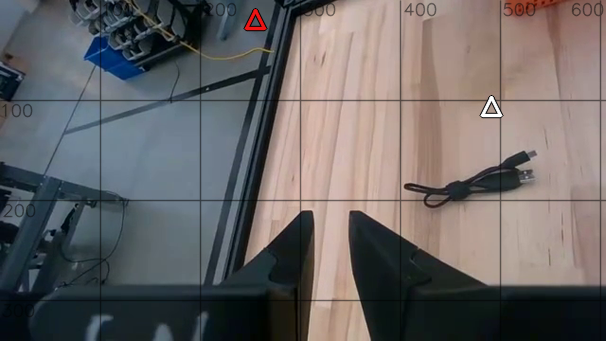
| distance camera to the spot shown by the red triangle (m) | 2.45 |
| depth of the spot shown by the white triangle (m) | 0.34 |
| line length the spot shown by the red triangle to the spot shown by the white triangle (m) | 2.49 |
